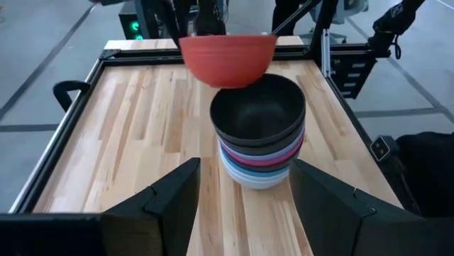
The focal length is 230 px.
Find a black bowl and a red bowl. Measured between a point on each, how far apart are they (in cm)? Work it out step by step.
Black bowl: pixel (257, 112), depth ≈ 41.4 cm
Red bowl: pixel (228, 60), depth ≈ 30.7 cm
Offset across the image ≈ 8.2 cm
Depth offset = 41.4 − 30.7 = 10.7 cm
Straight-line distance = √(offset across the image² + depth offset²) = √(8.2² + 10.7²) = 13.5 cm
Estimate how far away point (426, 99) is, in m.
2.09
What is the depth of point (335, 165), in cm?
52.2
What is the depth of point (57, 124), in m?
1.75
